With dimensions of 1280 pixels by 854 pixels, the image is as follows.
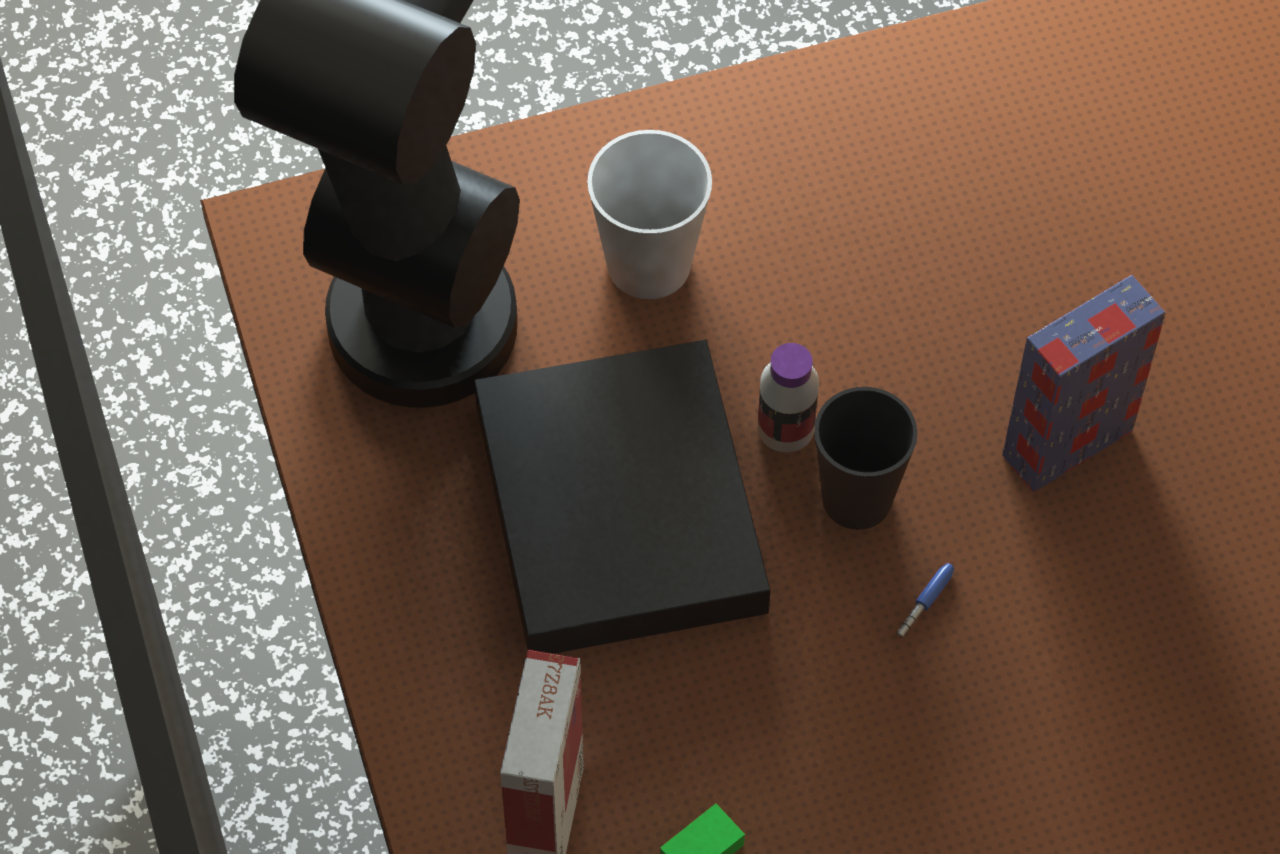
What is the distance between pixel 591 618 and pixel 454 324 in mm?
231

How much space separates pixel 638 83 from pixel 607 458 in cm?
140.4

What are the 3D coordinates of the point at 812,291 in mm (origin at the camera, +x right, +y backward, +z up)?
(131, -2416, 103)

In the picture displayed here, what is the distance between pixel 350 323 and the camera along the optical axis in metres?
2.359

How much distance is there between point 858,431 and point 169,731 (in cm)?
71.3

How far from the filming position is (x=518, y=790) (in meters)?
2.043

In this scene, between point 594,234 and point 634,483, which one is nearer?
point 634,483

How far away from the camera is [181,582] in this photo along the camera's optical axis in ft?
10.893

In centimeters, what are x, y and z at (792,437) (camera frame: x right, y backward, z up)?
(11.2, -232.7, -0.8)

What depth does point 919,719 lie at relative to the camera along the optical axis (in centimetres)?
224.0

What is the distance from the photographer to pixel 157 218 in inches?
139.59

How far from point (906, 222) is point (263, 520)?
1.122 meters

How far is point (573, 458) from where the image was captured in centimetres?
229.9

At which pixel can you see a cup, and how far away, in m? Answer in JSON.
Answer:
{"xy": [649, 199], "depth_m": 2.411}

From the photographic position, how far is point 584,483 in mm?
2288

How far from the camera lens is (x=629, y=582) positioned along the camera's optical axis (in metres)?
2.249

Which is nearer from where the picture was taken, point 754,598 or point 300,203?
point 754,598

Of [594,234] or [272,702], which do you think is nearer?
[594,234]
